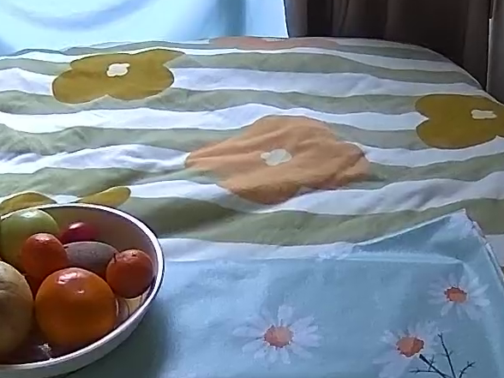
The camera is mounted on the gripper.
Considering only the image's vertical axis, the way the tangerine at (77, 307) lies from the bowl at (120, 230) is down.
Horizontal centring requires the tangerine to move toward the right.
